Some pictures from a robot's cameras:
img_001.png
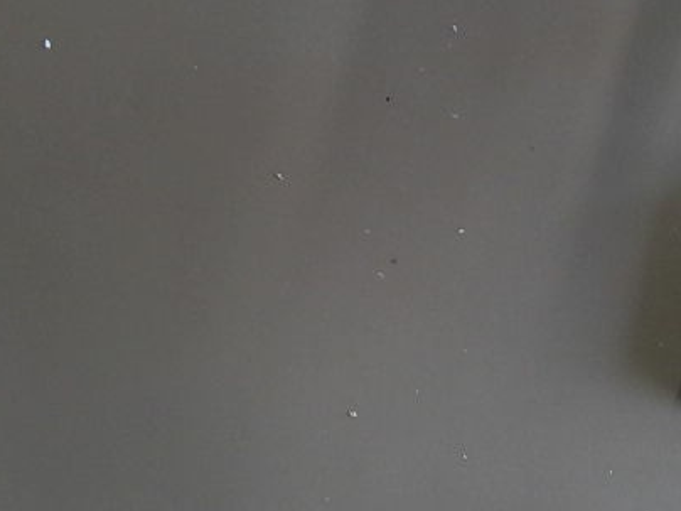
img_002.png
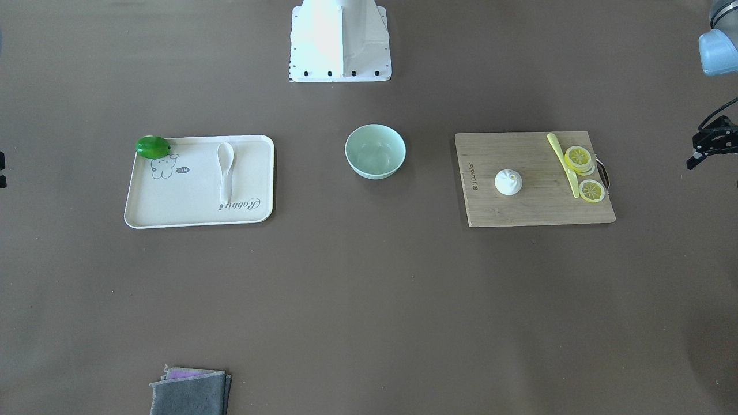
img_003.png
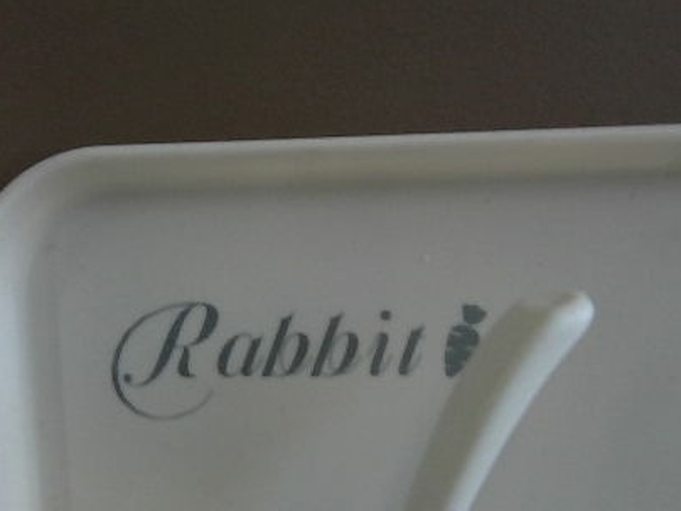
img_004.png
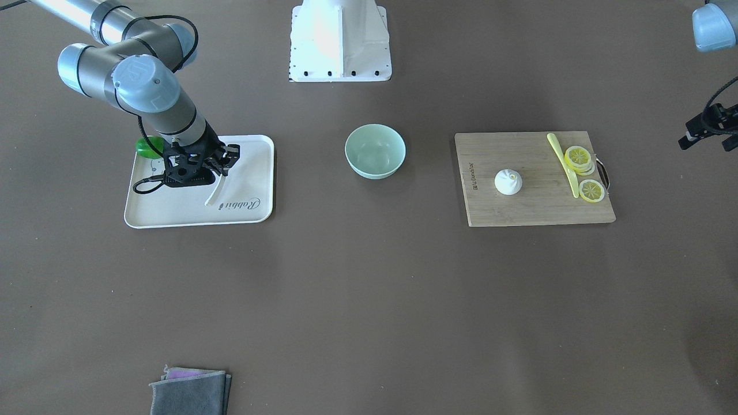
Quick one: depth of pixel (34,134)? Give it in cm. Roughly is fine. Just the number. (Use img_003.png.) 18
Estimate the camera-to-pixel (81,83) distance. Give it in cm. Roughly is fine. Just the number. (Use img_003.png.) 18
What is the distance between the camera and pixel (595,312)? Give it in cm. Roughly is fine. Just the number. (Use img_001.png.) 36
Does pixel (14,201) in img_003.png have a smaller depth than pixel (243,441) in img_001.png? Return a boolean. true
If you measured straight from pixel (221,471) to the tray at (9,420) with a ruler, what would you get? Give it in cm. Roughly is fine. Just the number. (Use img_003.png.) 5
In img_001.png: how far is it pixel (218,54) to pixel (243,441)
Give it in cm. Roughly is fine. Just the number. 17
